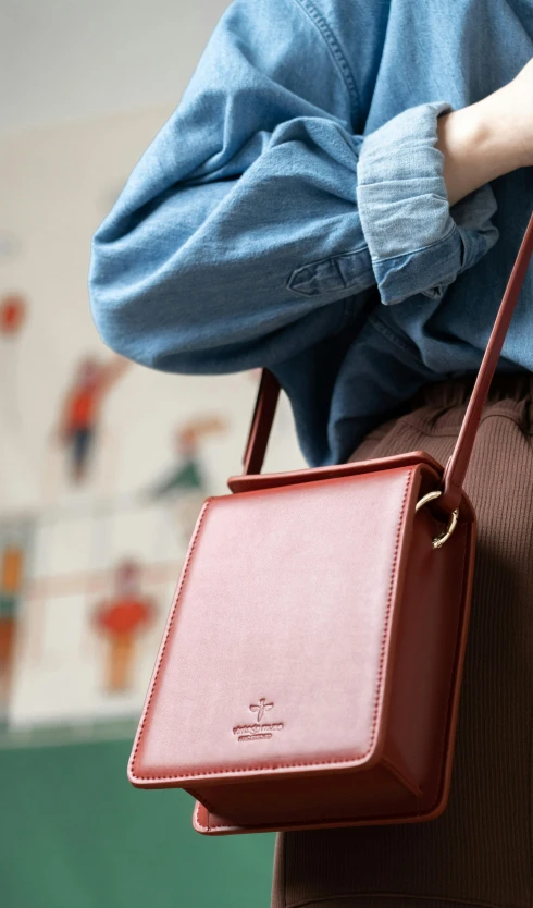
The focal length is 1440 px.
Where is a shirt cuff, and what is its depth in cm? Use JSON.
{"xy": [418, 208], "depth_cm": 95.5}
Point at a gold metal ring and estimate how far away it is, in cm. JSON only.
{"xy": [450, 523], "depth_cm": 89.5}
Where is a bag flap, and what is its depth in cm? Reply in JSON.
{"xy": [281, 633], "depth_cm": 87.9}
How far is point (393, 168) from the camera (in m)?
0.970
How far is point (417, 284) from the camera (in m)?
0.967
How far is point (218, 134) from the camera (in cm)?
105.7
